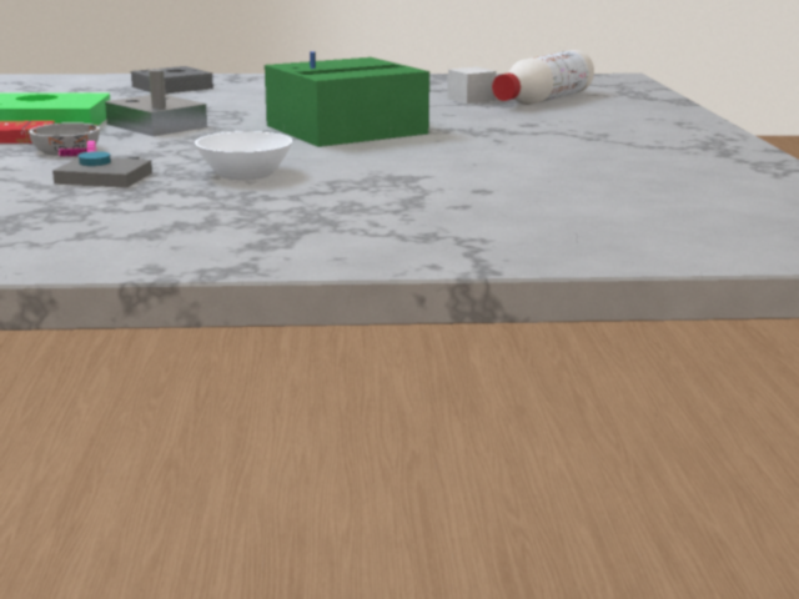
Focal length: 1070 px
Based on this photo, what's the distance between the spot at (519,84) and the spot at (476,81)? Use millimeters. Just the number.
66

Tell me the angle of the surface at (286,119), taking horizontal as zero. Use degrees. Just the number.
90

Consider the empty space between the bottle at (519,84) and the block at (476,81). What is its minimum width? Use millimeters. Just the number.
15

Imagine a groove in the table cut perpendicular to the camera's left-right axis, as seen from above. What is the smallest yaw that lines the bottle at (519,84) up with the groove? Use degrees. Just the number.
38

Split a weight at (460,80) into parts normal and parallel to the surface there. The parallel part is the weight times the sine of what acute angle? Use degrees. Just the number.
90

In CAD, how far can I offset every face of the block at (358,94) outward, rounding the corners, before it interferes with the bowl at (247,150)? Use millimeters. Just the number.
79

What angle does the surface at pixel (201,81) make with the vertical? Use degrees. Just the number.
0

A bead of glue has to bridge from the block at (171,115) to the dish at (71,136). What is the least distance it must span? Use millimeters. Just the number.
60

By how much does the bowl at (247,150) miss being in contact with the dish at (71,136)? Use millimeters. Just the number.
126

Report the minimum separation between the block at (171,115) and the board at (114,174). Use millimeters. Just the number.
140

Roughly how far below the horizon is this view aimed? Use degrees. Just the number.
20

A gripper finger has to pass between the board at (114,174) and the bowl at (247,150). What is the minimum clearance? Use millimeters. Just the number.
42

